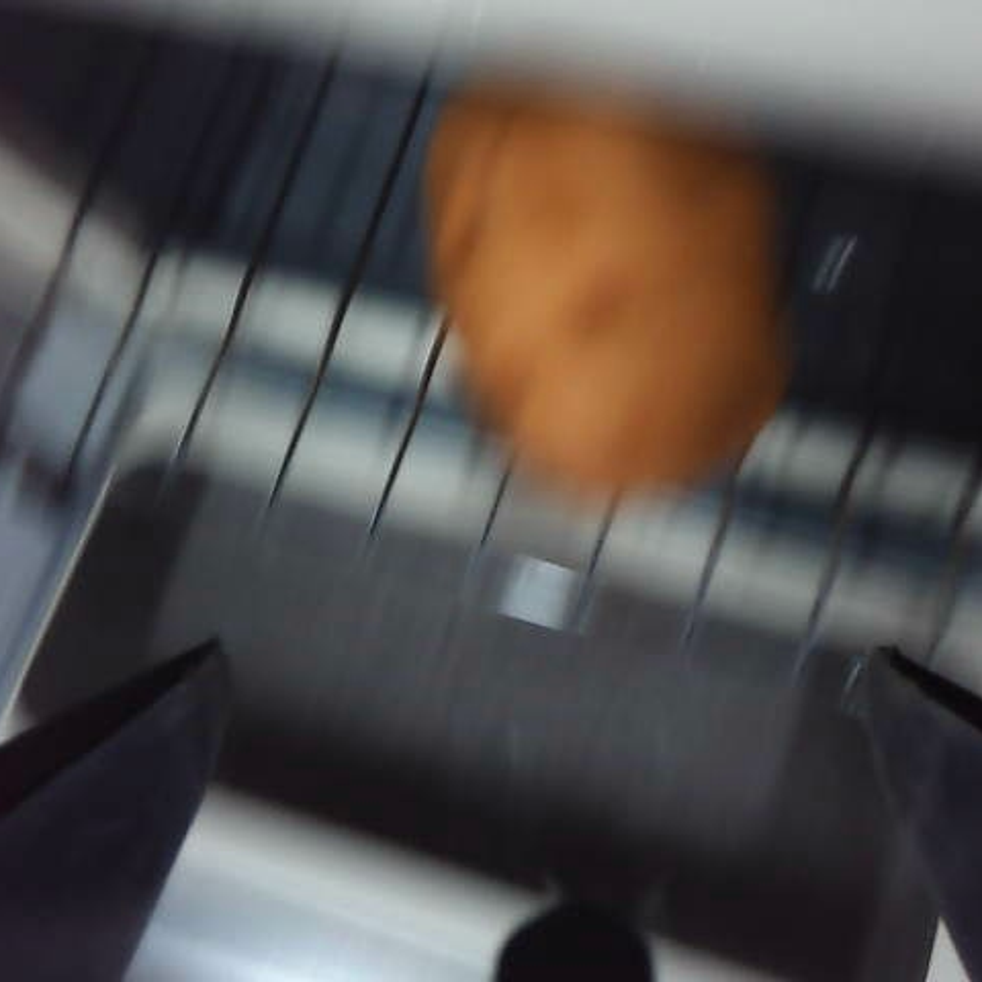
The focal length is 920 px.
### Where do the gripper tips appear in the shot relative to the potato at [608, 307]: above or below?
Below.

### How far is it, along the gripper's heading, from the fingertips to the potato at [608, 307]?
3.3 cm.

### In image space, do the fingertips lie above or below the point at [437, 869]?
Above.

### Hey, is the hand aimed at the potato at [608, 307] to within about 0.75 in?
Nope.

